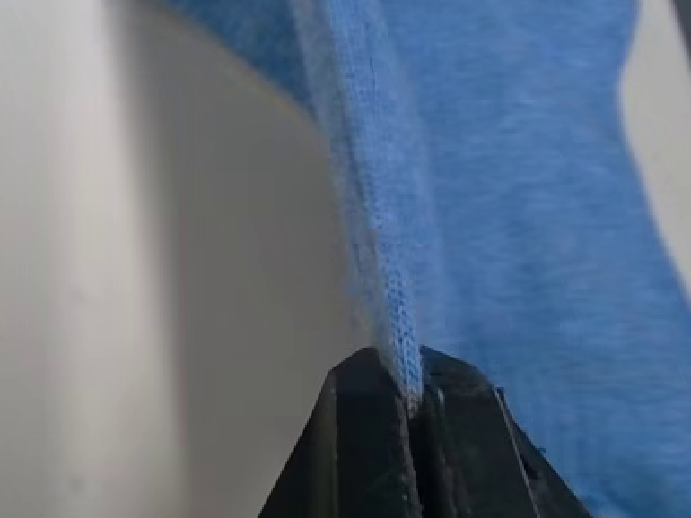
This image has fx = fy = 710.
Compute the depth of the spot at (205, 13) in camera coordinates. 14.9 centimeters.
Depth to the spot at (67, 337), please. 11.5 centimeters.
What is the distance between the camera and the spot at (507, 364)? 13.6 centimeters.
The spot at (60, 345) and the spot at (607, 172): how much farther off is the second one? 5.5 centimeters.
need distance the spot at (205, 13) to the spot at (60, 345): 7.5 centimeters.
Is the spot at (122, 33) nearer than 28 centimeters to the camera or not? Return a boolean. True
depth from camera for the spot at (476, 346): 13.6 centimeters.
